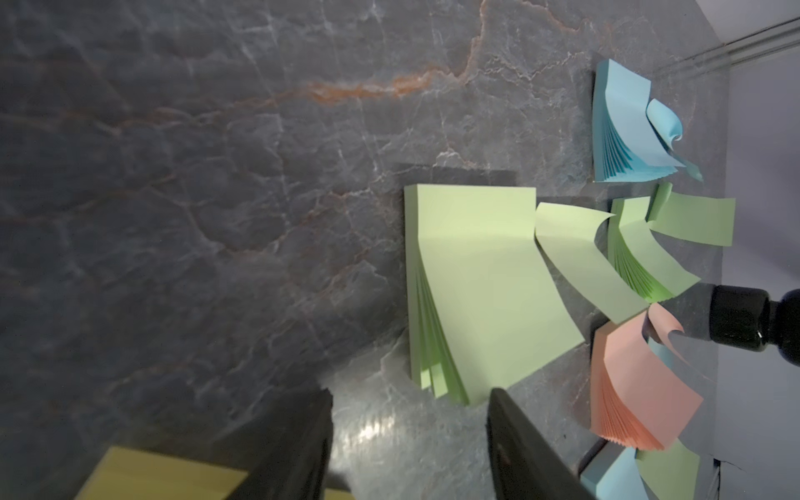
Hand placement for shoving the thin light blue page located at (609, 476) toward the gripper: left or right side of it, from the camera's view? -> Right
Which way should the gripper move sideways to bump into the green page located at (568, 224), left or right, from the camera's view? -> Right
